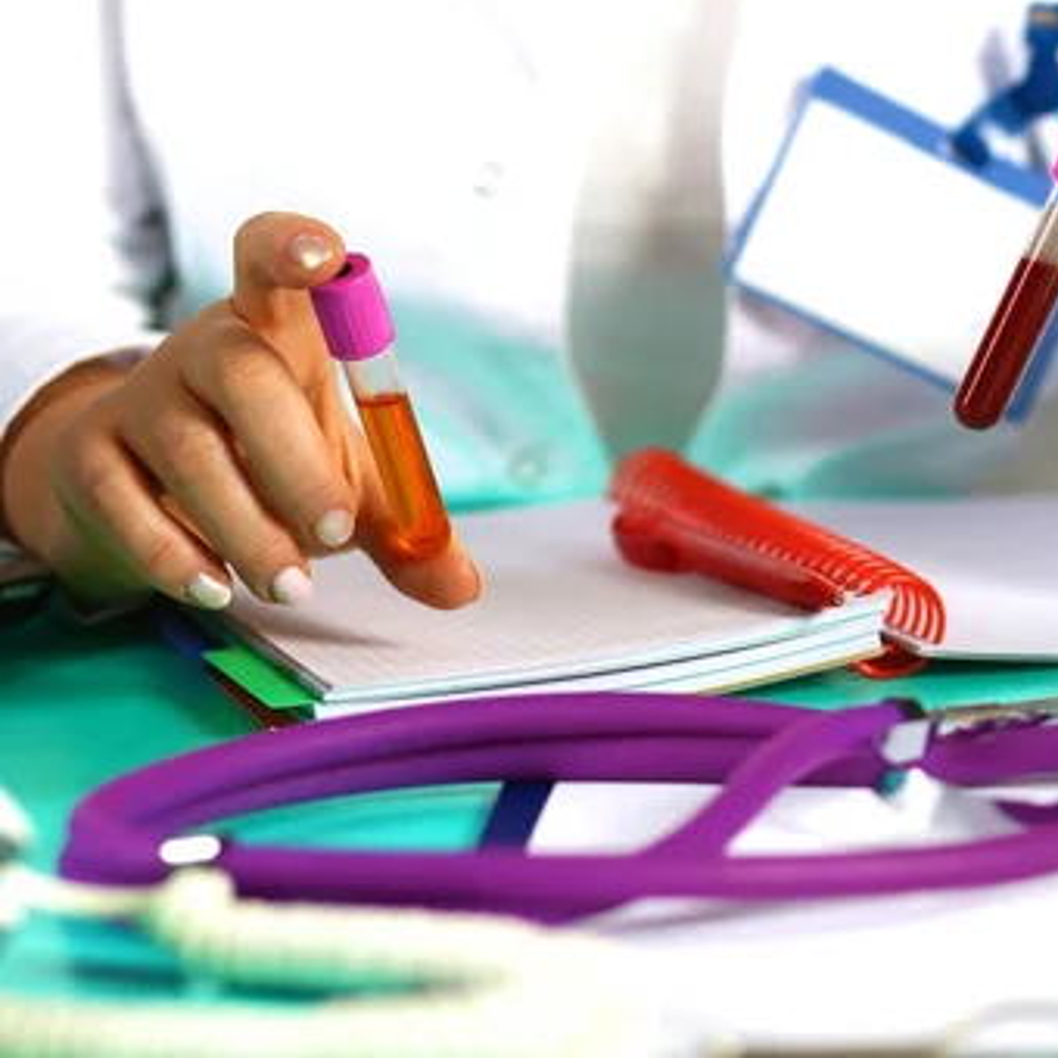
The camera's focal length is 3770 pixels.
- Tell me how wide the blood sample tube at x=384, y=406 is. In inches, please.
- 0.5 in.
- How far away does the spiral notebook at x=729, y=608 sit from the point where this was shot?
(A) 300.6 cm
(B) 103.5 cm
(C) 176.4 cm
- (B) 103.5 cm
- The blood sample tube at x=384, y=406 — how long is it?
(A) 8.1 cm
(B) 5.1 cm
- (A) 8.1 cm
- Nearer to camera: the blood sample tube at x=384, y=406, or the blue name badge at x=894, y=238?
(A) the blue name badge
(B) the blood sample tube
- (B) the blood sample tube
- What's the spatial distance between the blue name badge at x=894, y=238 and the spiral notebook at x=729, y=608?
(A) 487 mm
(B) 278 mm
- (B) 278 mm
